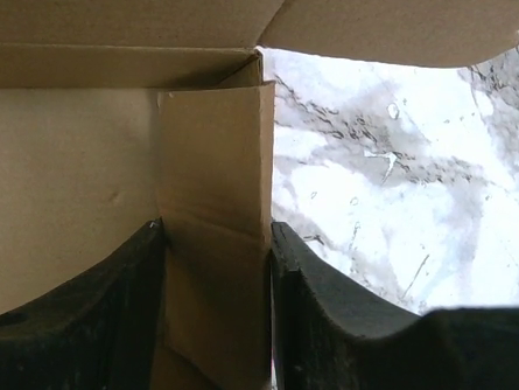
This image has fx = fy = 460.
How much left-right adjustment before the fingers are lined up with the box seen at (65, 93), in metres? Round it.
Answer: Close to 0.05 metres left.
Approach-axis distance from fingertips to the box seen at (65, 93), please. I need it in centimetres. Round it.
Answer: Around 3 centimetres forward.
